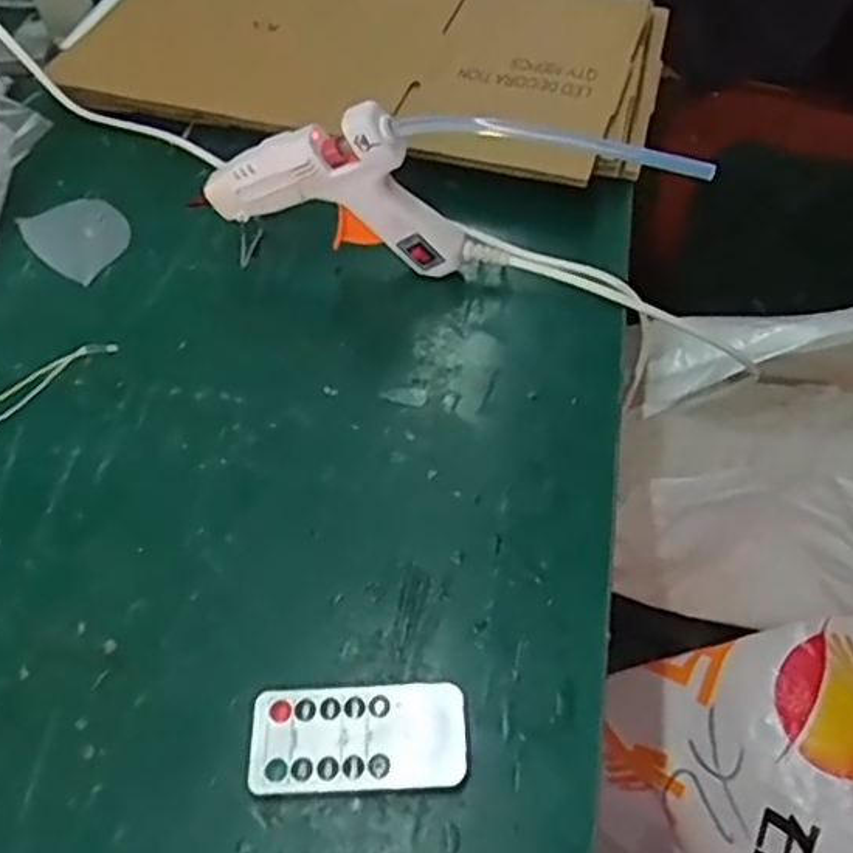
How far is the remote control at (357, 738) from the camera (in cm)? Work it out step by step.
Edge pixels: (249, 745), (467, 735)
Actual size parallel to the image plane ≈ 8.7 cm
Size in pixels = sqrt((467 - 249)^2 + (745 - 735)^2) = 218 px
Focal length ≈ 870 px
Depth = focal length * actual size / size in pixels = 870 * 8.7 / 218 = 34.7 cm
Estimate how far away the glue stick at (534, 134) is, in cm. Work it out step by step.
Edge pixels: (392, 120), (716, 167)
Actual size parallel to the image plane ≈ 16.0 cm
Size in pixels = sqrt((716 - 392)^2 + (167 - 120)^2) = 327 px
Depth = focal length * actual size / size in pixels = 870 * 16.0 / 327 = 42.6 cm
